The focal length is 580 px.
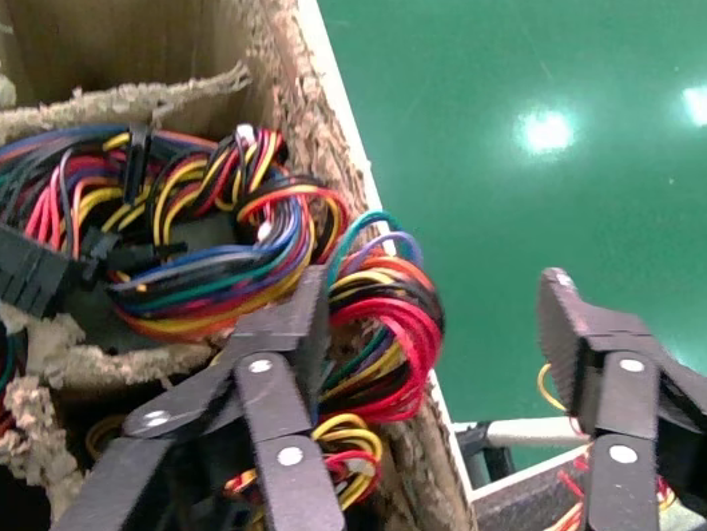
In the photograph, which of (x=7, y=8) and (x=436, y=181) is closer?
(x=7, y=8)

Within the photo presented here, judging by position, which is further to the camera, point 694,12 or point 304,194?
point 694,12

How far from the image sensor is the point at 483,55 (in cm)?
147.2

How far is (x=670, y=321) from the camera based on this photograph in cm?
144.3

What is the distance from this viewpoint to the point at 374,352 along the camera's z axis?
199mm

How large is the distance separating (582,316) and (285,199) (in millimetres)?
119

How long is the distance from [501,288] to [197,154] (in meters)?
1.17

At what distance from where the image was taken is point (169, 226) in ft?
0.75

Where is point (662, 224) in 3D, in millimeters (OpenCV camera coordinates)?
(836, -112, 1518)

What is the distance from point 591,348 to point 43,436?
0.15m

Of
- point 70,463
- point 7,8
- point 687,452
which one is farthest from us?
point 7,8

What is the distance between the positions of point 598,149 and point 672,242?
12.84 inches

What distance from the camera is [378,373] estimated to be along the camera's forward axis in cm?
20.0

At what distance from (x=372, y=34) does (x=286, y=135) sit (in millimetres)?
1277

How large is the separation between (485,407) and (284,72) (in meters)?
1.12

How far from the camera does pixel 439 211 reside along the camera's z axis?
1.32m

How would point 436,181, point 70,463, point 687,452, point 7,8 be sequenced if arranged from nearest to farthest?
point 687,452
point 70,463
point 7,8
point 436,181

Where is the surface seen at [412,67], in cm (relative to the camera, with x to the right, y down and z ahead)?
(14.4, -47.6, 140.5)

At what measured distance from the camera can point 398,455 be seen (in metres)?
0.22

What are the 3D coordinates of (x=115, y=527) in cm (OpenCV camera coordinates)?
(-3.2, 3.5, 7.9)

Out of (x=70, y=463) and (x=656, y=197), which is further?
(x=656, y=197)

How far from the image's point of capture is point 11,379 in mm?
184

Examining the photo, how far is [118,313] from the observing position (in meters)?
0.20
